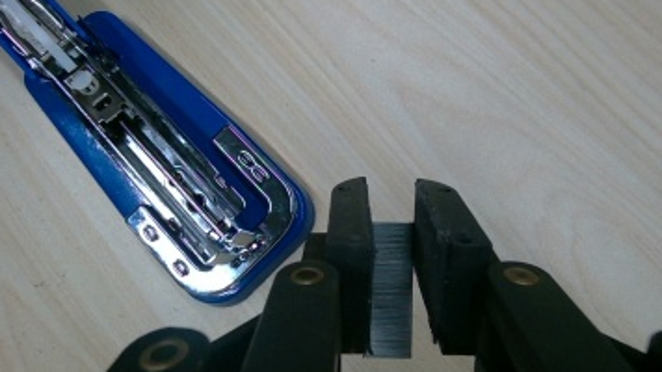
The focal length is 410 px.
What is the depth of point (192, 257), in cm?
14.5
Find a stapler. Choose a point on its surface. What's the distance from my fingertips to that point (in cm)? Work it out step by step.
Where the fingertips would meet: at (388, 211), depth ~ 11.2 cm
Stapler: at (211, 201), depth ~ 14.5 cm
Ahead = object depth - fingertip depth = 14.5 - 11.2 = 3.3 cm
Right of the fingertips ~ -6.1 cm
Down from the fingertips ~ -0.1 cm
Total distance = sqrt(ahead**2 + right**2 + down**2) = sqrt(3.3**2 + (-6.1)**2 + (-0.1)**2) = 6.9 cm
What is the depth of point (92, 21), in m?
0.170
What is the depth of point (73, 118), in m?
0.160
